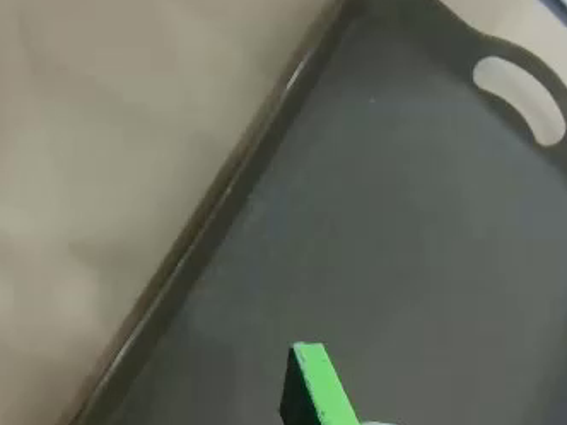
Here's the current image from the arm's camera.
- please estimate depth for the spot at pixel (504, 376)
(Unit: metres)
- It's roughly 0.379 metres from the lens.
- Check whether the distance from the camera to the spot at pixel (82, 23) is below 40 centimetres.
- yes
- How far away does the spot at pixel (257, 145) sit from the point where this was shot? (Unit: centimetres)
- It's 29.5 centimetres away.
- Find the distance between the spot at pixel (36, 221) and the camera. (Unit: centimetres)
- It's 27.7 centimetres away.
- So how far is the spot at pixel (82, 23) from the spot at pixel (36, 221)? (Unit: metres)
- approx 0.106 metres
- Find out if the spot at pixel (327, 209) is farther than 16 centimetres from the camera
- yes
